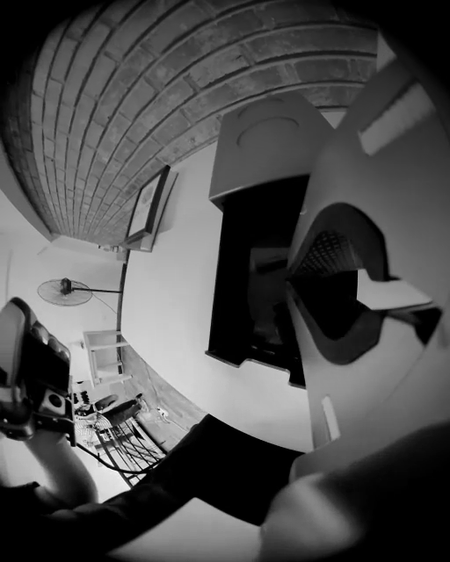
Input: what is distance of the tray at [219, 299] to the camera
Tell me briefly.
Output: In this image, the depth of the tray at [219, 299] is roughly 14.6 centimeters.
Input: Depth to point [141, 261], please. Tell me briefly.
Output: Looking through the camera, point [141, 261] is about 35.5 centimeters away.
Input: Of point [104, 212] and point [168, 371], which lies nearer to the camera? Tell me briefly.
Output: Out of point [104, 212] and point [168, 371], closest to the camera is point [168, 371].
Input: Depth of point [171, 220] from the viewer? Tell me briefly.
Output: From the viewpoint of this photo, point [171, 220] is 29.5 centimeters away.
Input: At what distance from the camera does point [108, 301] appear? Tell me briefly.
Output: The z-distance from the camera to point [108, 301] is 203.5 centimeters.
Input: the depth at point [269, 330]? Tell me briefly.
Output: From the viewpoint of this photo, point [269, 330] is 15.6 centimeters away.
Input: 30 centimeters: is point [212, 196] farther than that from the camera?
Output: no
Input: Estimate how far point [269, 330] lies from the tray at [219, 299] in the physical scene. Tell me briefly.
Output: The real-world distance between the tray at [219, 299] and point [269, 330] is approximately 7.6 centimeters.
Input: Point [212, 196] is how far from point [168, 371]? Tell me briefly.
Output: The vector from point [168, 371] to point [212, 196] has a length of 32.5 centimeters.
